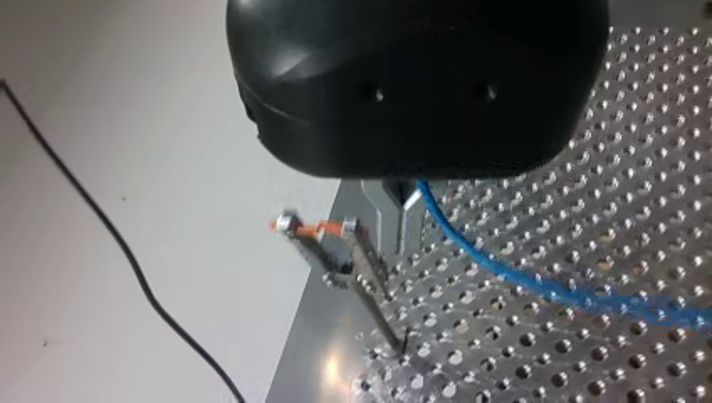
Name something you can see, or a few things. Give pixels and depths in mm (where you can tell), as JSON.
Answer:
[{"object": "thin post", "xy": [383, 323], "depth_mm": 292}, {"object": "orange clip", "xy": [316, 227]}]

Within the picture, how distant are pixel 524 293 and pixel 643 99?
0.18 metres

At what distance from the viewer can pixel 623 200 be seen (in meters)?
0.34

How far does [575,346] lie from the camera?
0.996 feet

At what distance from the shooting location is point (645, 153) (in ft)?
1.16

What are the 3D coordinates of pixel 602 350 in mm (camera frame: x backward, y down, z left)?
(-300, 78, -141)

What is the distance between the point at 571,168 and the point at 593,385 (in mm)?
148

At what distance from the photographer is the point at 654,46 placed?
15.65 inches

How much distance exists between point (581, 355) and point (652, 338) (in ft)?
0.13

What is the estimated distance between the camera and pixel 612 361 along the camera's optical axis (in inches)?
11.62

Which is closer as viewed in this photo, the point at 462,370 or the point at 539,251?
the point at 462,370

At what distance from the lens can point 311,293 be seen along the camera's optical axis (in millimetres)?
358

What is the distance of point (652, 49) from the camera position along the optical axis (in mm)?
397

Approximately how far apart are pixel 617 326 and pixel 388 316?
13.8cm

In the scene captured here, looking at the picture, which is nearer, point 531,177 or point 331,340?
point 331,340

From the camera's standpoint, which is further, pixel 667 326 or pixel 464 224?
pixel 464 224

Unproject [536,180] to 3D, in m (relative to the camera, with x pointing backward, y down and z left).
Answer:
(-0.363, -0.026, -0.124)

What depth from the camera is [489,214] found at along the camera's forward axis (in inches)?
14.08
